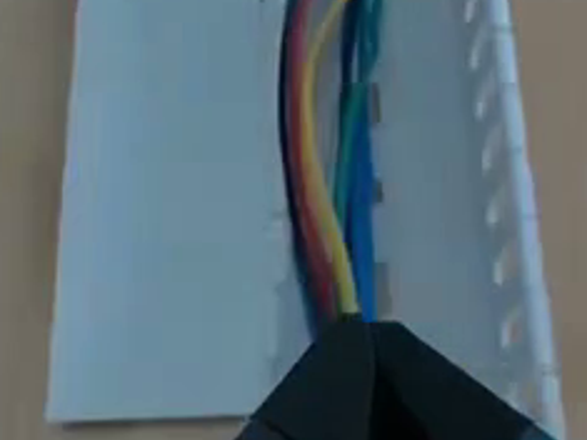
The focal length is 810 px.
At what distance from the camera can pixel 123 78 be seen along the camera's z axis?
8.48 inches

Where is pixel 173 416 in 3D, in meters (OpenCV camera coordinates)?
(-0.027, 0.044, 0.182)

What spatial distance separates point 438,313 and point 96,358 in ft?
0.263

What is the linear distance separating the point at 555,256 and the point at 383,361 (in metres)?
0.122

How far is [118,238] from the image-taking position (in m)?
0.199

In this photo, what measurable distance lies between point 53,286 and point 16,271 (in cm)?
1.1

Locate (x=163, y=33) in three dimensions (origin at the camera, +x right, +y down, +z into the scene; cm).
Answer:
(-3.5, -5.0, 22.0)

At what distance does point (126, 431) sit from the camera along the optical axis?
0.610 feet

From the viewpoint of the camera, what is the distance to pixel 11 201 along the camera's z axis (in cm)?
20.8

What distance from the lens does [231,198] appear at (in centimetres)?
20.2

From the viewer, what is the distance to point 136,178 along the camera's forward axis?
20.5 cm

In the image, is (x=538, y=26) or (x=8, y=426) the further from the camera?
(x=538, y=26)

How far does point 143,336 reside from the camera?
0.622 feet

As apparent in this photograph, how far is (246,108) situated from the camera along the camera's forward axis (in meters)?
0.211

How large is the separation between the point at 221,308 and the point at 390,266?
42mm

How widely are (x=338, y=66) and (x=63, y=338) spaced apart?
3.91 inches

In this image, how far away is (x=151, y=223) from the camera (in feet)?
0.655

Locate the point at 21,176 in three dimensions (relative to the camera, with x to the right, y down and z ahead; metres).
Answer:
(-0.071, -0.011, 0.211)

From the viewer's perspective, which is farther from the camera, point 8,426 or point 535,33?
point 535,33

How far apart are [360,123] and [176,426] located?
0.088m
